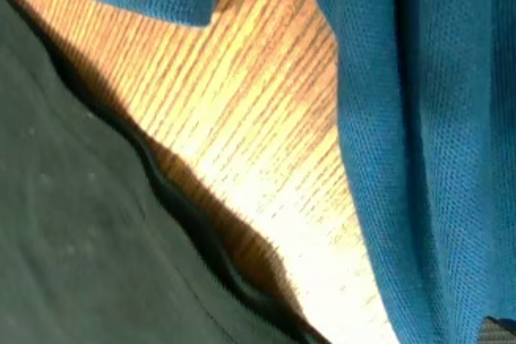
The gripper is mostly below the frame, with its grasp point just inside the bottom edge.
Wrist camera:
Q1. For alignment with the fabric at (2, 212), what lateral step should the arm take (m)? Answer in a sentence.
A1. Taken left-right from the claw, the fabric at (2, 212) is located 0.107 meters left.

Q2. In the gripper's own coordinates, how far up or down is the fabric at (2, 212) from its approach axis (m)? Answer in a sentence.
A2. In the gripper's own frame, the vertical correction needed to align with the fabric at (2, 212) is 0.047 meters down.

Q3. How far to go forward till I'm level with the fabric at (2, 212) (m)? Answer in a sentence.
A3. To be level with the fabric at (2, 212), the gripper must still advance 0.123 meters.

